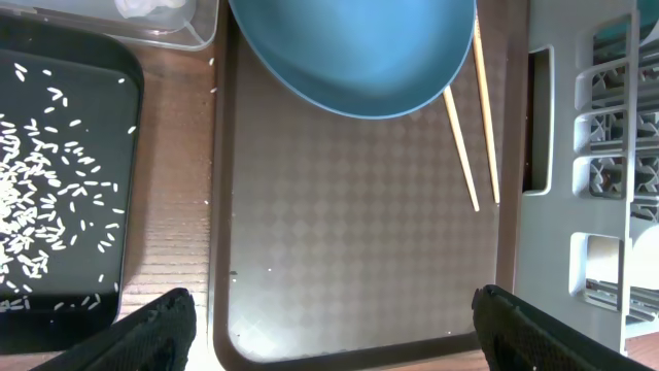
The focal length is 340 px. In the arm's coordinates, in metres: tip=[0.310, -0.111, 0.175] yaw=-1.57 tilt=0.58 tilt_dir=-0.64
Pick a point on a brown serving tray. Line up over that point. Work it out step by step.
Brown serving tray: at (357, 250)
Going straight down, the gripper lands at: (247, 227)
Error right in the image ≈ 0.096 m
Error up in the image ≈ -0.023 m
Image right, in the arm's axes = (cos(yaw), sin(yaw)) = (cos(-1.57), sin(-1.57)) = (0.001, -1.000)
Image up, in the arm's axes = (-sin(yaw), cos(yaw)) = (1.000, 0.001)
Move = error right × image right + error up × image up = 0.096 × (0.001, -1.000) + (-0.023) × (1.000, 0.001) = (-0.023, -0.096) m
New position = tip + move = (0.310, -0.111) + (-0.023, -0.096) = (0.287, -0.207) m
Distance to move = √((-0.023)² + (-0.096)²) = 0.099 m
Lined up to begin with (within 0.02 m)? 0.099 ≥ 0.02, so no
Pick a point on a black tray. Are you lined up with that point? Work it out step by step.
Black tray: at (88, 61)
Going straight down, the gripper lands at: (247, 227)
Error right in the image ≈ -0.107 m
Error up in the image ≈ 0.115 m
Image right, in the arm's axes = (cos(yaw), sin(yaw)) = (cos(-1.57), sin(-1.57)) = (0.001, -1.000)
Image up, in the arm's axes = (-sin(yaw), cos(yaw)) = (1.000, 0.001)
Move = error right × image right + error up × image up = -0.107 × (0.001, -1.000) + 0.115 × (1.000, 0.001) = (0.115, 0.107) m
New position = tip + move = (0.310, -0.111) + (0.115, 0.107) = (0.425, -0.004) m
Distance to move = √(0.115² + 0.107²) = 0.157 m
Lined up (within 0.02 m)? 0.157 ≥ 0.02, so no
